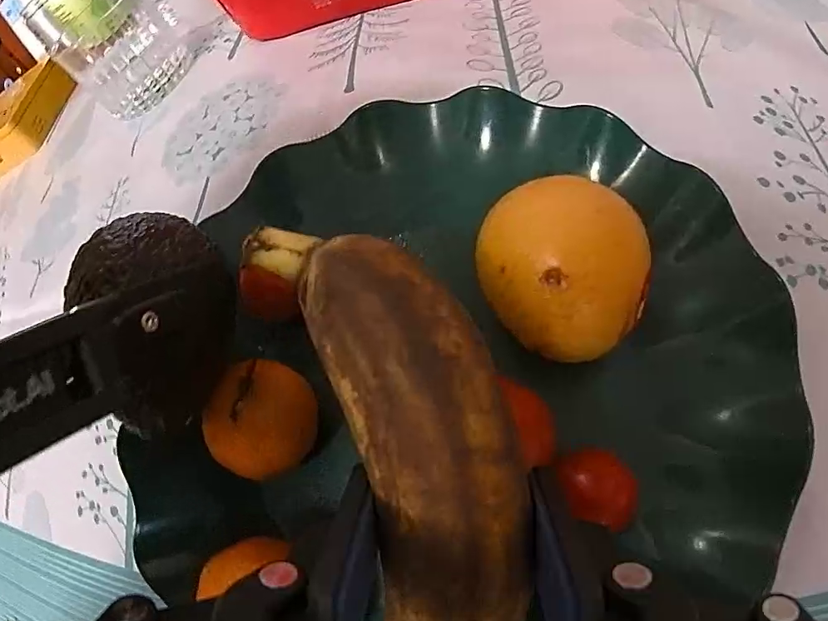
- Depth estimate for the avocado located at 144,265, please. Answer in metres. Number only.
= 0.130
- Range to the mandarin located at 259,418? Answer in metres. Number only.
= 0.148
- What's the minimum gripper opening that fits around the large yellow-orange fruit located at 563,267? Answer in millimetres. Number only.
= 53
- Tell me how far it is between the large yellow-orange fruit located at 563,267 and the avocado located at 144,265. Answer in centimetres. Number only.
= 12.0
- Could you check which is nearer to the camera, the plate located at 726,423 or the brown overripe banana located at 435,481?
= brown overripe banana
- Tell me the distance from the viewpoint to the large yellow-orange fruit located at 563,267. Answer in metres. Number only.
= 0.127
